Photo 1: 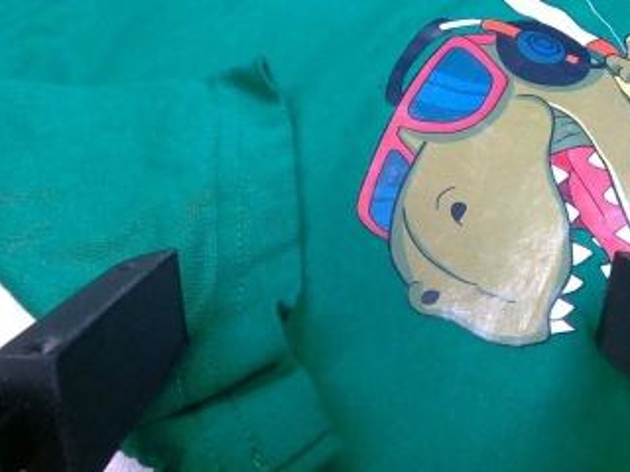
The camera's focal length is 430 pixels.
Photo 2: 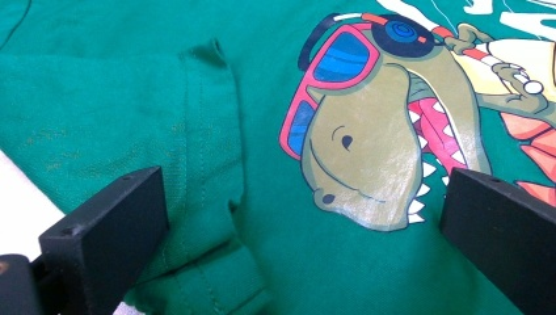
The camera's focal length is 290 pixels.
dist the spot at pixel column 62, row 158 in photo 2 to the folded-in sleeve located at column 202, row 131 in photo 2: 4.6 centimeters
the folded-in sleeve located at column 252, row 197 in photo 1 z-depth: 10.0 centimeters
